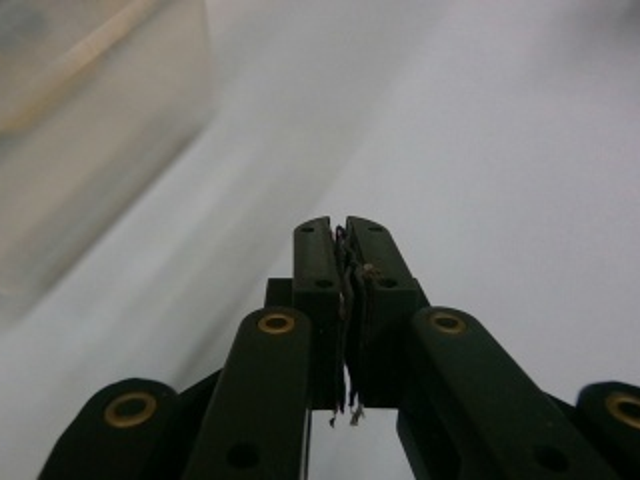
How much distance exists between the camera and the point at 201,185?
0.19 m

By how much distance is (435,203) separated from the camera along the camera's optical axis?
195 millimetres

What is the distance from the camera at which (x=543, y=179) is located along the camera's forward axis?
20.6cm

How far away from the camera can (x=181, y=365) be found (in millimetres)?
155

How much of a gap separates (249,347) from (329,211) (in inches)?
4.97

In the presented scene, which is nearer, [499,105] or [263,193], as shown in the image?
[263,193]

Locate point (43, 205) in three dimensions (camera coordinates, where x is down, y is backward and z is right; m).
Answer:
(-0.015, -0.179, -0.119)

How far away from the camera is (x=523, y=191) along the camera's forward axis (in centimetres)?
20.2

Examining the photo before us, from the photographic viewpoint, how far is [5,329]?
0.15 meters

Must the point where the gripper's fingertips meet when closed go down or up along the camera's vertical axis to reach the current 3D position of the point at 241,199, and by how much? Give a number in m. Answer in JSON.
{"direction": "up", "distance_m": 0.026}

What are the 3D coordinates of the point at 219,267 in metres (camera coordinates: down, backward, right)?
(0.011, -0.173, -0.041)

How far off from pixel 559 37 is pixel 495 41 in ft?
0.12

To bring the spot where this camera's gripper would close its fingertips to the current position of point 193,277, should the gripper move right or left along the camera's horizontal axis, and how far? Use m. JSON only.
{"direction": "left", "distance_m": 0.054}

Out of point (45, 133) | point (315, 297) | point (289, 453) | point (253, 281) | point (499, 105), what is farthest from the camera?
point (499, 105)

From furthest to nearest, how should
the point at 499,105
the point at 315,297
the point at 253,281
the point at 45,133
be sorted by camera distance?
the point at 499,105 → the point at 45,133 → the point at 253,281 → the point at 315,297

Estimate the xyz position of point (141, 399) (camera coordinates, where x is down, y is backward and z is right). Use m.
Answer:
(0.022, -0.059, -0.025)

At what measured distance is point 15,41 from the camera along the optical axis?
16.3 cm

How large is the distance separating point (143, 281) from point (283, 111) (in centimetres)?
10.5

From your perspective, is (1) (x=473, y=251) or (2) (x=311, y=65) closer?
(1) (x=473, y=251)

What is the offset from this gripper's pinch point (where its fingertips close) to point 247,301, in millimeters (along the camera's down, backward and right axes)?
(16, -54, -32)

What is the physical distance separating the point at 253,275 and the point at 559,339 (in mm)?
122

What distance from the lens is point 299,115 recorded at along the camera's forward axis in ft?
0.70

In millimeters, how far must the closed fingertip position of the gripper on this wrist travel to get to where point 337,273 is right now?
27

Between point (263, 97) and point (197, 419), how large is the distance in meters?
0.18

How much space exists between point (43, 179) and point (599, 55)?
293mm

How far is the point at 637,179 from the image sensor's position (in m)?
0.21

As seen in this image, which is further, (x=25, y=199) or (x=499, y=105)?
(x=499, y=105)
